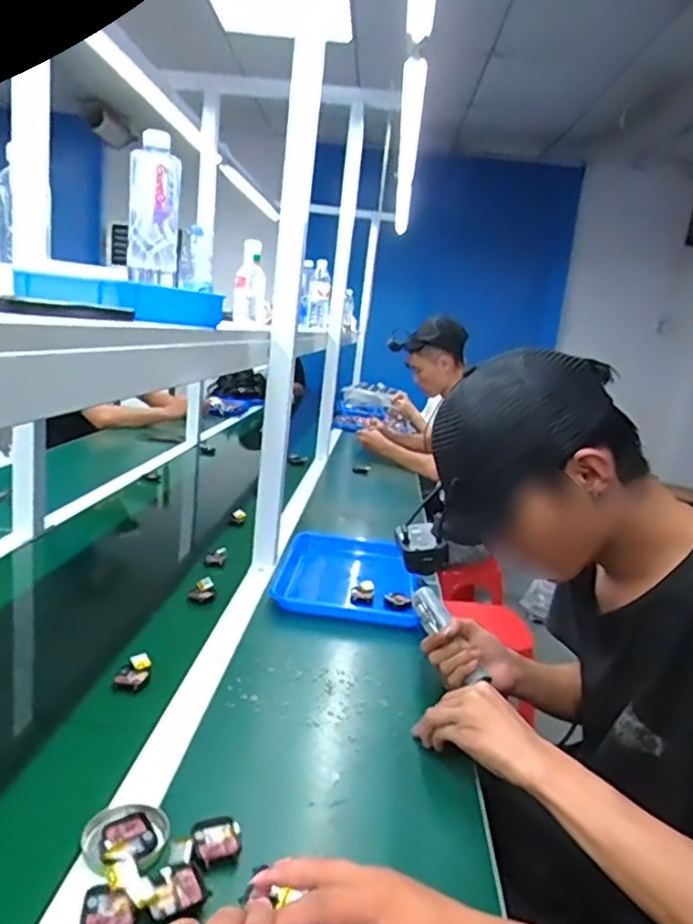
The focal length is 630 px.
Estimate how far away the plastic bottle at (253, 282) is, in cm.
160.4
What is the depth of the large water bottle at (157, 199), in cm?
82.2
